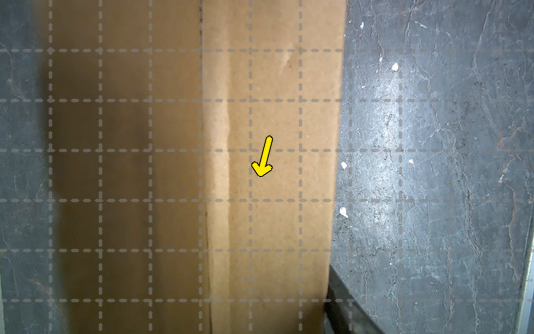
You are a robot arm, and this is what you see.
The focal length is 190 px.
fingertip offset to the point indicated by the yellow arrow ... left by 0 inches, then up by 2 inches, then back by 0 inches
